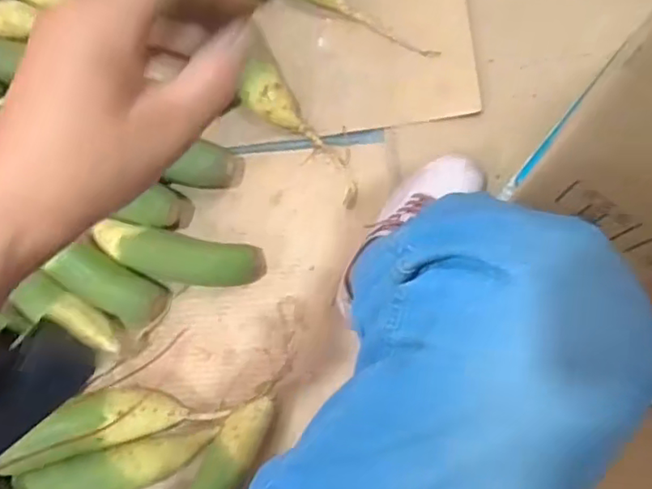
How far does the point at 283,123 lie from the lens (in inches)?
28.50

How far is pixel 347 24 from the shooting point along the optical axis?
2.504 ft

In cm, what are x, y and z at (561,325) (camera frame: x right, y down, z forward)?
(8.9, 3.0, 20.3)

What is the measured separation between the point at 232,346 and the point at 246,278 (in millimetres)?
84

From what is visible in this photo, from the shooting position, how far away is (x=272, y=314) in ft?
2.31

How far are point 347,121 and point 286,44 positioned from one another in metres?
0.14

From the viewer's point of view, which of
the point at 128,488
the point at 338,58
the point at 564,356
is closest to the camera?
the point at 564,356

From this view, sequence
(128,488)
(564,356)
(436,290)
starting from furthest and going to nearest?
(128,488) > (436,290) > (564,356)

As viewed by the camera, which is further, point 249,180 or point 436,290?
point 249,180

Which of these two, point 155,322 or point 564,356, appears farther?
point 155,322

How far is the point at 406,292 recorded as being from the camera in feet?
0.86

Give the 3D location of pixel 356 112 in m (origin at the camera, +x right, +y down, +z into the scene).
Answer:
(0.043, -0.171, 0.735)

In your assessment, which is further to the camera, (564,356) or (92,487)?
(92,487)

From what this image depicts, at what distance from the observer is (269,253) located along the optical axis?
72.4 centimetres

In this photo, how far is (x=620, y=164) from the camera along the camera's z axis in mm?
330

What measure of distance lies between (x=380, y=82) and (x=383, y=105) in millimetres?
32

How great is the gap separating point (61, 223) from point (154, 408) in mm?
508

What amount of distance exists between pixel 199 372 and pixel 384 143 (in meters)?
0.36

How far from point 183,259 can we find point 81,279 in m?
0.12

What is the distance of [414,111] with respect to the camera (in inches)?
28.21

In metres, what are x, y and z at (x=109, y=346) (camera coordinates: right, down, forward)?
(-0.250, 0.120, 0.695)

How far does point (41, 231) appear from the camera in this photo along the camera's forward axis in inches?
8.43

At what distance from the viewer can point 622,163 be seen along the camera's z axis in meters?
0.33
